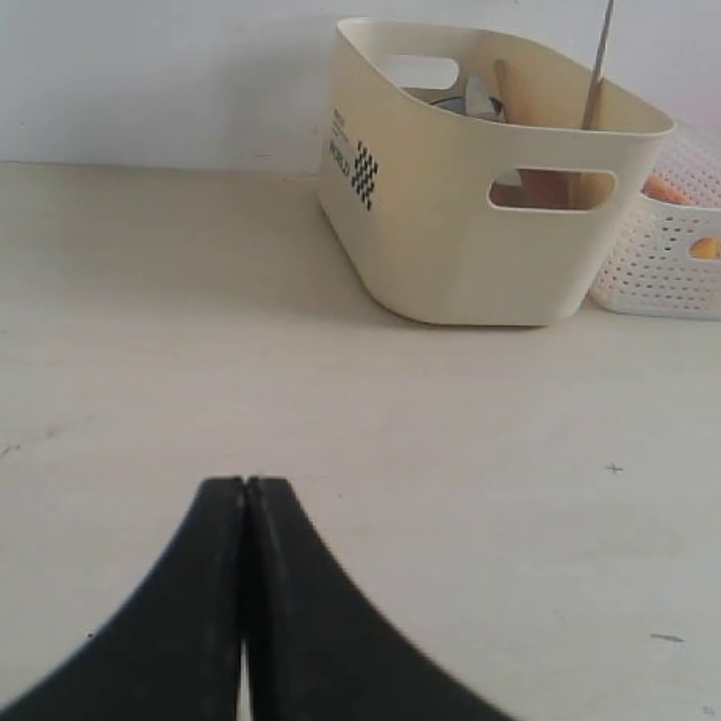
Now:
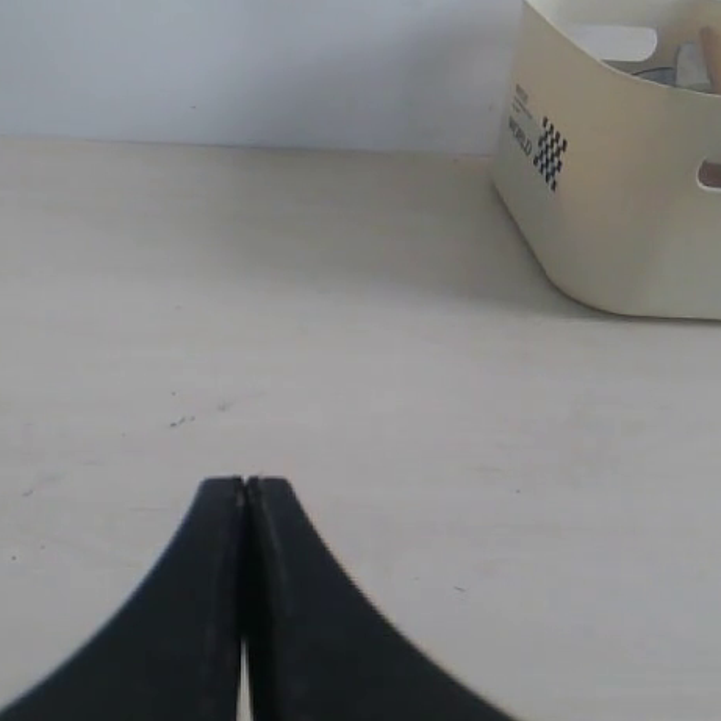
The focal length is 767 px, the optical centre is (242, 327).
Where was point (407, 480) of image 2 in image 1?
hidden
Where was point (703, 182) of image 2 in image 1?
[493, 201]
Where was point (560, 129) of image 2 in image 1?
[372, 152]
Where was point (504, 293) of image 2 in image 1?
[329, 307]
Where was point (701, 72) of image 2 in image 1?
[487, 102]
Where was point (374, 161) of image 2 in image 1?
[207, 180]
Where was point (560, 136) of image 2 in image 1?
[372, 159]
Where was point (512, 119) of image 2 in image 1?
[332, 142]
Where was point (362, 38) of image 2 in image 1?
[189, 60]
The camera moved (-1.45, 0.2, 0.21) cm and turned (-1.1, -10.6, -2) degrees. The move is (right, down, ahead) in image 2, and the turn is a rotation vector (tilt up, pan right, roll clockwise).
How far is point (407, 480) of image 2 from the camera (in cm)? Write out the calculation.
Match in image 1: hidden, so can't triangulate
Depth: about 35.5 cm
